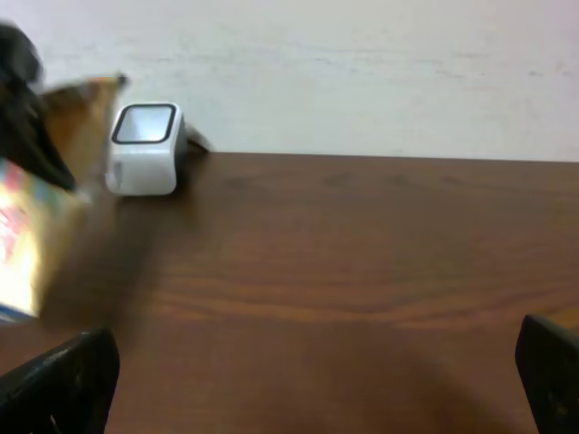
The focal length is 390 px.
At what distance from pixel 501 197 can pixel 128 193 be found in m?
0.48

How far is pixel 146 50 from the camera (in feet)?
1.82

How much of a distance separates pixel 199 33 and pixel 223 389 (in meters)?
0.46

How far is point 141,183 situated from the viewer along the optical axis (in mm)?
499

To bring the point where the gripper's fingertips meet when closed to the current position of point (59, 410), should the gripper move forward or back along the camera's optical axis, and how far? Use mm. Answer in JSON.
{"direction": "back", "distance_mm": 20}

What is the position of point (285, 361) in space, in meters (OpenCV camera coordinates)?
(-0.003, 0.106, 0.289)

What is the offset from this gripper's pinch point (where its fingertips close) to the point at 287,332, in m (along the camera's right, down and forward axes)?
(-0.006, 0.057, 0.218)

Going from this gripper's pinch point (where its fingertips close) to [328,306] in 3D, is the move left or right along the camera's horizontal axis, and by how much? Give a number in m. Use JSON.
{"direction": "right", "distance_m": 0.029}

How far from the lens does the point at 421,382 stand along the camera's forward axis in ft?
0.88

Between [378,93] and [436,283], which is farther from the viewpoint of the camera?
[378,93]

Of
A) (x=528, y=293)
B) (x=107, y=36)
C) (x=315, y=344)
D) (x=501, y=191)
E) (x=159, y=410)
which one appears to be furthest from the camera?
(x=107, y=36)

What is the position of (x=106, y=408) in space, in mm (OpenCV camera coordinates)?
(-41, 43, 89)

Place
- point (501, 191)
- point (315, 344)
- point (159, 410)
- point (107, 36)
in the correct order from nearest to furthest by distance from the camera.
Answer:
point (159, 410)
point (315, 344)
point (501, 191)
point (107, 36)

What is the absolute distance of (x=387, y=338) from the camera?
0.997 ft

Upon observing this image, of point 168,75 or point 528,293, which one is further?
point 168,75

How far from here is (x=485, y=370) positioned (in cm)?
27.4

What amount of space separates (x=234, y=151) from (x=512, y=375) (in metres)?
0.48

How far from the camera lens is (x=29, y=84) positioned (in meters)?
0.26

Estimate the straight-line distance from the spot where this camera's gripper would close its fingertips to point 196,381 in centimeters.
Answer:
21.2

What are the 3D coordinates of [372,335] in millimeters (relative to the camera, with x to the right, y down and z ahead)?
(66, 94, 306)

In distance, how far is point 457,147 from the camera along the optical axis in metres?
0.58

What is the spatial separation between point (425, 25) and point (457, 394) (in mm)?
446

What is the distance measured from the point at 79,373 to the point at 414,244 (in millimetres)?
371

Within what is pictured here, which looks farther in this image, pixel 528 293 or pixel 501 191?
pixel 501 191

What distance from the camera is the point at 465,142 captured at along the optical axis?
0.58 meters

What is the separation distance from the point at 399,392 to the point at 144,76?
1.744ft

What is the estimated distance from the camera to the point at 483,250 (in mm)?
396
